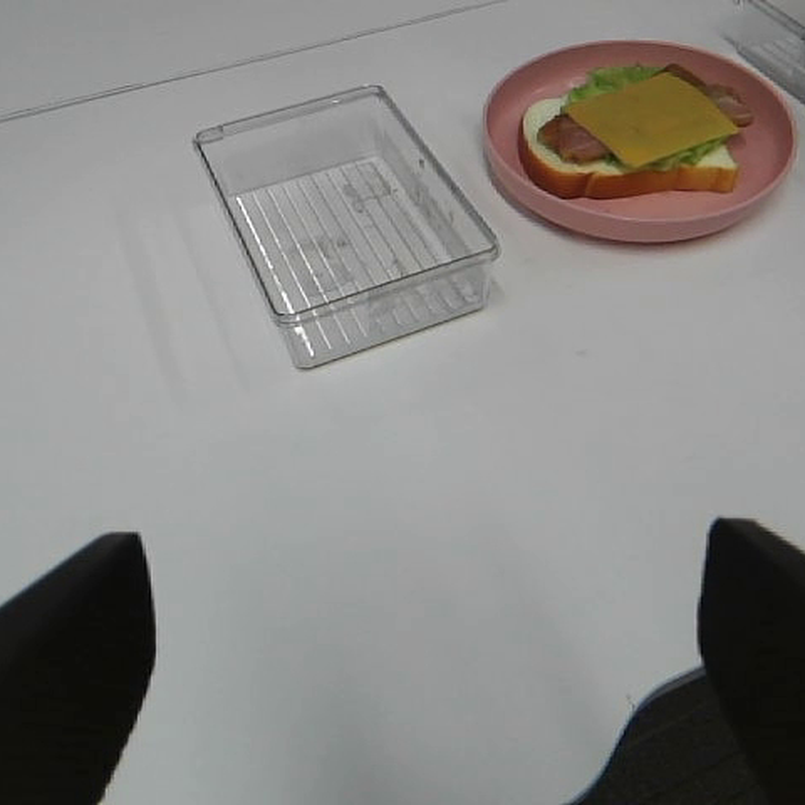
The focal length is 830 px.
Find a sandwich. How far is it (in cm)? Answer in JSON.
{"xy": [643, 129], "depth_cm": 55.1}
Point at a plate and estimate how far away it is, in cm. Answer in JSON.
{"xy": [765, 146], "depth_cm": 56.3}
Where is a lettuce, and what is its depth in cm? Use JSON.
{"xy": [604, 79], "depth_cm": 59.9}
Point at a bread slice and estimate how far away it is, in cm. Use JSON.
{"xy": [567, 180], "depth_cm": 54.6}
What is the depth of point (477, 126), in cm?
62.1
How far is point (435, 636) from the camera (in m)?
0.364
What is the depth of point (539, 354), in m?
0.471
